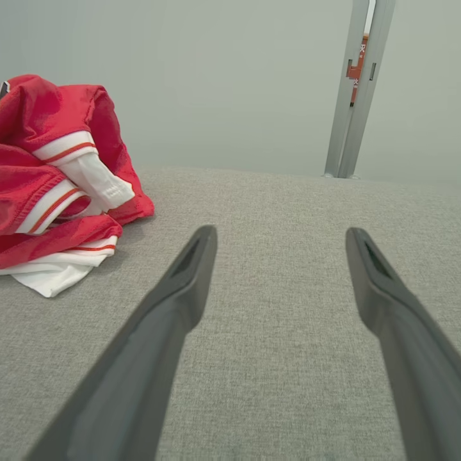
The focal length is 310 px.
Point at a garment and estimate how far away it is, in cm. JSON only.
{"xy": [48, 194], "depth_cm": 22.9}
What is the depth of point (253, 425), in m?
0.174
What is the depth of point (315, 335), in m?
0.221
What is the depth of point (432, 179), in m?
0.799
